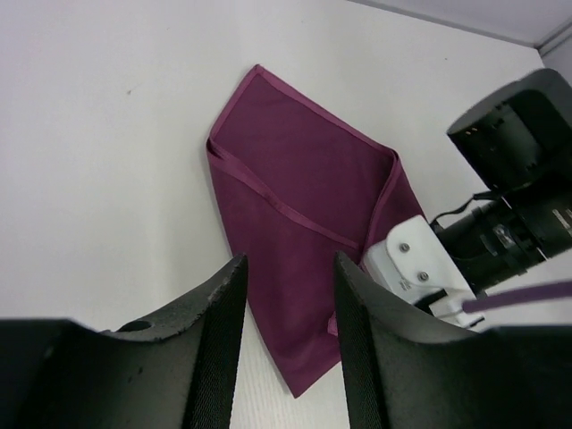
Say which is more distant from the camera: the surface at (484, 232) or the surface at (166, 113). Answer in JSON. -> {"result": "surface at (166, 113)"}
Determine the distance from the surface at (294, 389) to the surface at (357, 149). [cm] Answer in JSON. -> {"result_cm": 27.9}
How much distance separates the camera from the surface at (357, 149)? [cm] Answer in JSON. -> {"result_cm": 43.5}
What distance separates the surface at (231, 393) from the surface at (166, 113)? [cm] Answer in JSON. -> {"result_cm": 31.3}
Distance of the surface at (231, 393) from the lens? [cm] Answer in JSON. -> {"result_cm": 10.8}
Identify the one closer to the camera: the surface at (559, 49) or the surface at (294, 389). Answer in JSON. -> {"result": "surface at (294, 389)"}
